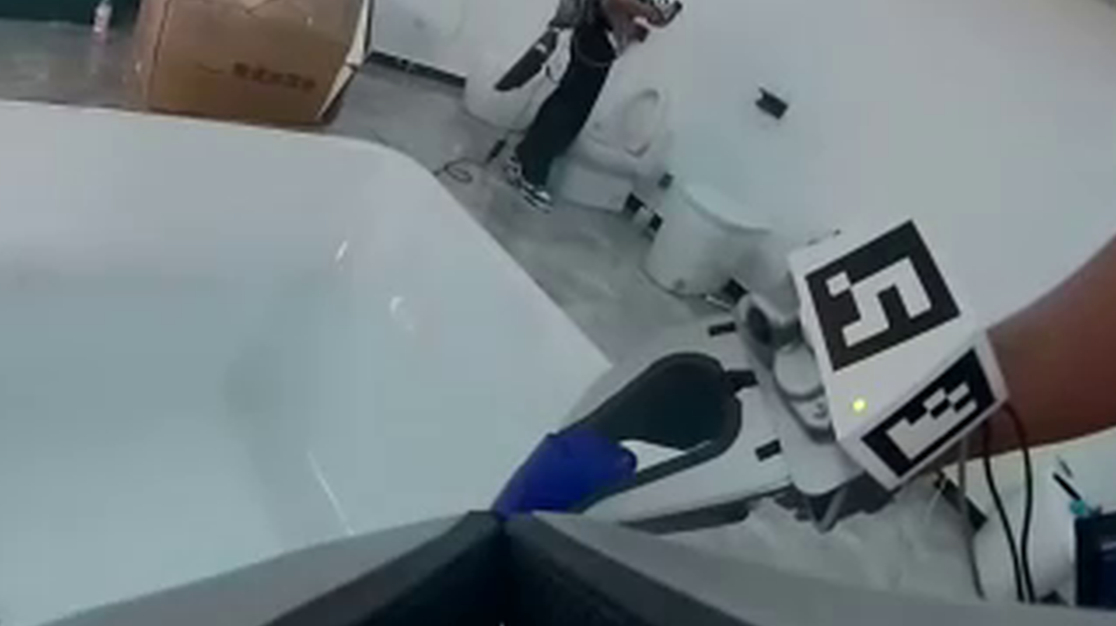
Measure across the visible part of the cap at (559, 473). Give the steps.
Real size: about 6.5 cm
Opposite edges: (499, 493), (629, 450)
Apparent size = sqrt((629 - 499)^2 + (493 - 450)^2) = 137 px
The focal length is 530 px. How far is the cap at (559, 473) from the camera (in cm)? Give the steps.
Depth = focal length * real size / apparent size = 530 * 6.5 / 137 = 25.1 cm
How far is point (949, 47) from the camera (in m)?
2.269
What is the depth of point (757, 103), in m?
3.030
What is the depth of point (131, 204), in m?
0.669
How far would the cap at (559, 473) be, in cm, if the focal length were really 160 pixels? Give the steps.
Depth = focal length * real size / apparent size = 160 * 6.5 / 137 = 7.6 cm
